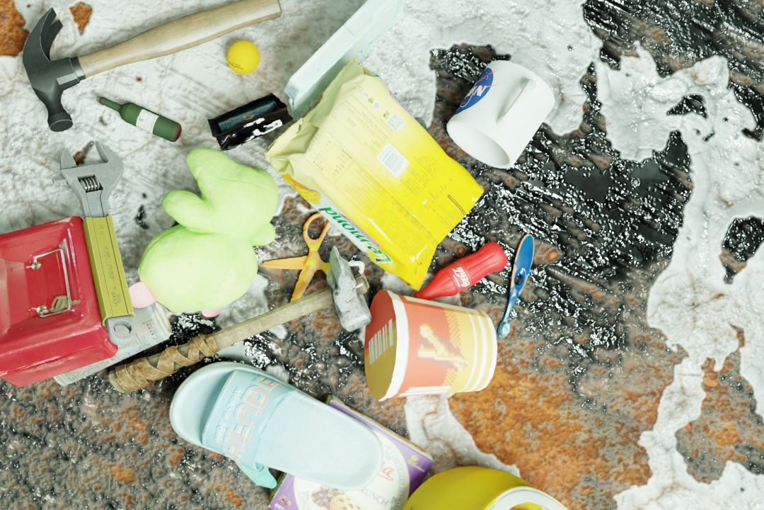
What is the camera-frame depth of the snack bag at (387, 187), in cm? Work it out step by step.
Edge pixels: (272, 143), (422, 284)
Real size across the line of sight ≈ 23.8 cm
Apparent size = √((422 - 272)² + (284 - 143)²) = 206 px
Focal length ≈ 650 px
Depth = focal length × real size / apparent size = 650 × 23.8 / 206 = 75.1 cm
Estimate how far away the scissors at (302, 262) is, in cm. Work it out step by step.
Edge pixels: (265, 267), (320, 214)
Real size across the line of sight ≈ 9.3 cm
Apparent size = √((320 - 265)² + (267 - 214)²) = 76 px
Depth = focal length × real size / apparent size = 650 × 9.3 / 76 = 79.5 cm
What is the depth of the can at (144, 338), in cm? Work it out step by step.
Edge pixels: (53, 377), (170, 323)
Real size across the line of sight ≈ 14.9 cm
Apparent size = √((170 - 53)² + (377 - 323)²) = 129 px
Depth = focal length × real size / apparent size = 650 × 14.9 / 129 = 75.1 cm
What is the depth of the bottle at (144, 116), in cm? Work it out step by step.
Edge pixels: (97, 98), (180, 135)
Real size across the line of sight ≈ 10.9 cm
Apparent size = √((180 - 97)² + (135 - 98)²) = 91 px
Depth = focal length × real size / apparent size = 650 × 10.9 / 91 = 77.9 cm
